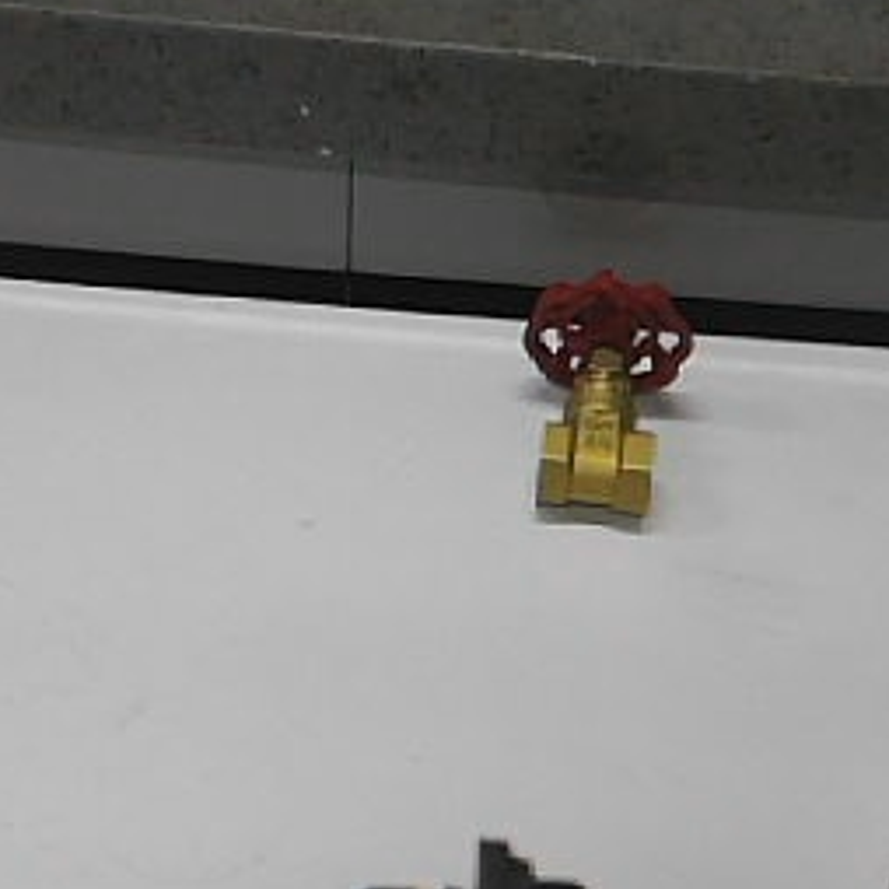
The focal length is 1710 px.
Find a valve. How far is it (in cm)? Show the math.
Location: (607, 334)
Endpoints: (590, 500), (616, 278)
Apparent size = √((616 - 590)² + (500 - 278)²) = 224 px
Actual size ≈ 7.0 cm
Depth = focal length × actual size / apparent size = 1710 × 7.0 / 224 = 53.4 cm
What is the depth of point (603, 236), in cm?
56.9
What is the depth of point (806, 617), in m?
0.485
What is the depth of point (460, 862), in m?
0.414
